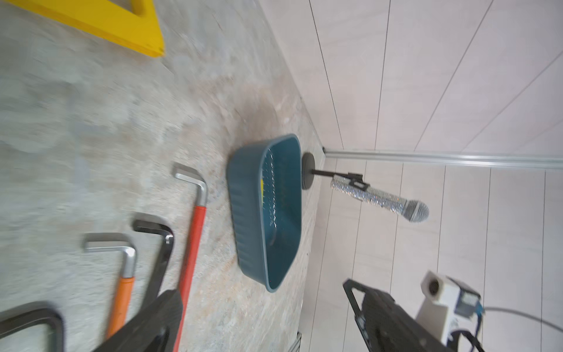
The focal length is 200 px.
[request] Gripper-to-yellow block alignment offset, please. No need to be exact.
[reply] 12 cm left; 12 cm up
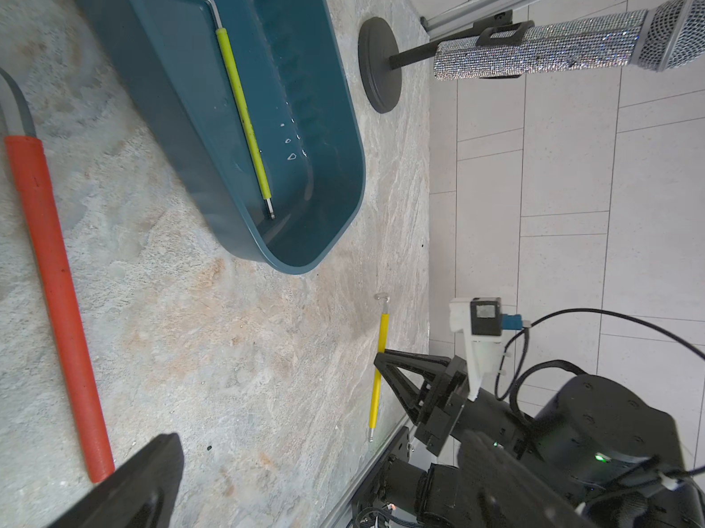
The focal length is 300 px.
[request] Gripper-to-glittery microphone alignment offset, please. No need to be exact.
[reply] 27 cm right; 14 cm up
